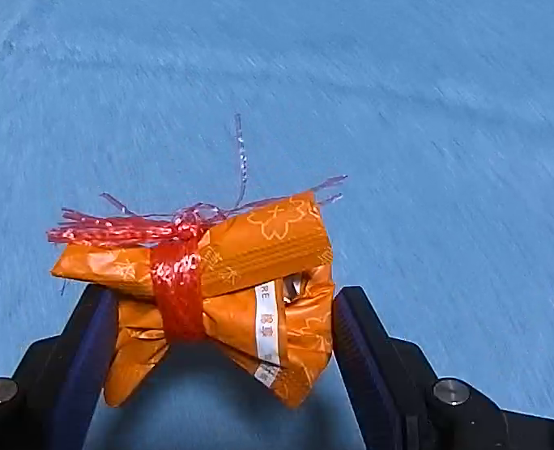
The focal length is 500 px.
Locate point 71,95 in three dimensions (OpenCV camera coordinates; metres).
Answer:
(-0.124, -0.077, 0.275)

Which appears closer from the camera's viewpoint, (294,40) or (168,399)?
(168,399)

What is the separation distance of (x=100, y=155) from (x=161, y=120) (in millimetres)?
37

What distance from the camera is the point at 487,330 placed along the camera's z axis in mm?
162

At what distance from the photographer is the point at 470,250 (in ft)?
0.585

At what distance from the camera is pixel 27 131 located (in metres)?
0.266

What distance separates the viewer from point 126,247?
0.374 ft

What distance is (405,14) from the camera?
0.840 feet

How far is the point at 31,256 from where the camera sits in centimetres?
21.5

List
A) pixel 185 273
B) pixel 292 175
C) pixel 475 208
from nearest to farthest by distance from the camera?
pixel 185 273
pixel 475 208
pixel 292 175

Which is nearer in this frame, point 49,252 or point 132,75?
point 49,252

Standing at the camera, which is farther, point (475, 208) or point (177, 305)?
point (475, 208)

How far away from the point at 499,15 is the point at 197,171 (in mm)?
188

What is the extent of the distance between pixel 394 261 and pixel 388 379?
0.333 ft

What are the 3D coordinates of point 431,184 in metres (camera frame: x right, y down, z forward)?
(0.063, -0.015, 0.196)

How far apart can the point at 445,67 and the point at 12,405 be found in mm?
230

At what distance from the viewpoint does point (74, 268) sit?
4.32 inches

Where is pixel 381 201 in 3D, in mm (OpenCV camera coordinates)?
(42, -9, 198)

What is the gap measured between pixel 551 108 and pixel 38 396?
228 mm

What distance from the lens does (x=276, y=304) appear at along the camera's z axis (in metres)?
0.115

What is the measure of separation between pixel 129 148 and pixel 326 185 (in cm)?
10.2

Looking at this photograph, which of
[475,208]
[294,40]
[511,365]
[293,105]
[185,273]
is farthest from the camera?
[294,40]

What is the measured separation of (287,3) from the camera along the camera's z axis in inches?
11.06
